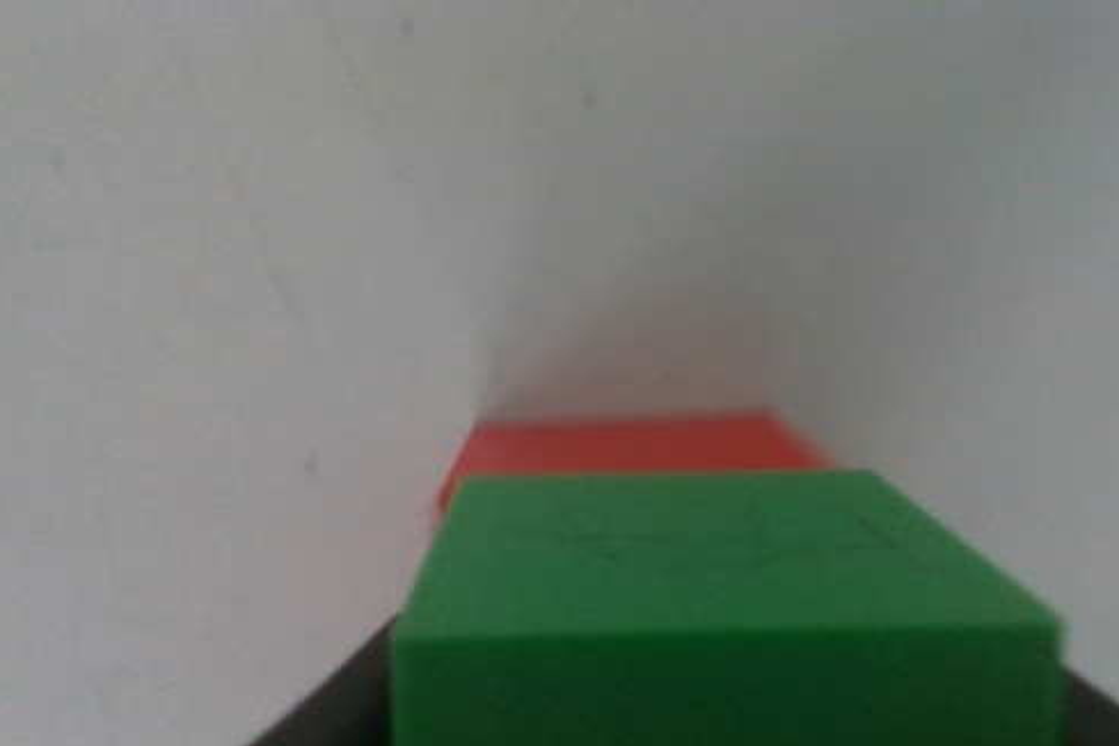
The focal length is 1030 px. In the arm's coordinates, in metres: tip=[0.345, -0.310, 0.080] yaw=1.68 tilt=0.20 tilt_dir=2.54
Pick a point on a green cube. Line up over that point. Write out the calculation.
Green cube: at (719, 630)
Spot straight below the gripper: (631, 528)
Gap right in the picture: about -0.002 m
Gap up in the picture: about 0.020 m (measured parallel to the ground, though from here the point appears below the landing spot)
Picture right, in the arm's axes = (cos(yaw), sin(yaw)) = (cos(1.68), sin(1.68)) = (-0.109, 0.994)
Picture up, in the arm's axes = (-sin(yaw), cos(yaw)) = (-0.994, -0.109)
Move = gap right * picture right + gap up * picture up = -0.002 * (-0.109, 0.994) + 0.020 * (-0.994, -0.109) = (-0.020, -0.004) m
Target = tip + move = (0.345, -0.310) + (-0.020, -0.004) = (0.325, -0.314) m
Distance to move = sqrt((-0.020)^2 + (-0.004)^2) = 0.02040 m
Lined up before the move (within 0.02 m)? 0.02040 >= 0.02, so no
